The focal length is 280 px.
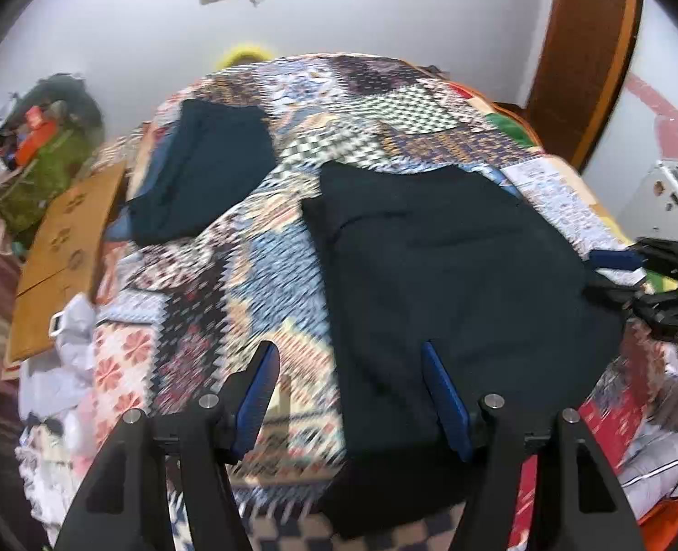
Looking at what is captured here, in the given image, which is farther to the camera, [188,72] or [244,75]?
[188,72]

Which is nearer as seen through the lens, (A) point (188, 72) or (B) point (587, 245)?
(B) point (587, 245)

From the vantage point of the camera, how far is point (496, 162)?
37.9 cm

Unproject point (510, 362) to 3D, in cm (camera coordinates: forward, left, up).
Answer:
(12.6, -9.2, -4.7)

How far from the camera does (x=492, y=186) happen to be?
0.24 meters

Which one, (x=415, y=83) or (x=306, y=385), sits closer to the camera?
(x=306, y=385)

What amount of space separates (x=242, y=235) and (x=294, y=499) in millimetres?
233

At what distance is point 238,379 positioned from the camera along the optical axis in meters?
0.09

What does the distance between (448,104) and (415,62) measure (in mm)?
1298

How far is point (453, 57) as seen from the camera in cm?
134.1

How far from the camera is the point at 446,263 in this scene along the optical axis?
0.17 metres

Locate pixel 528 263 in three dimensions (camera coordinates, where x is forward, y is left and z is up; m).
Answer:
(0.165, -0.133, 0.009)

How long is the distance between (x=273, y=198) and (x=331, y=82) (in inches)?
20.14

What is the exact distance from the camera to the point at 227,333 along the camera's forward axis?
192mm

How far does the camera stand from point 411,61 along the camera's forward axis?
1.34 metres

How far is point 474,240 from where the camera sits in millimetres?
180

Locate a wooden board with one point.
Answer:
(64, 251)

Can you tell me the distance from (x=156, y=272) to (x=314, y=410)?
299 mm
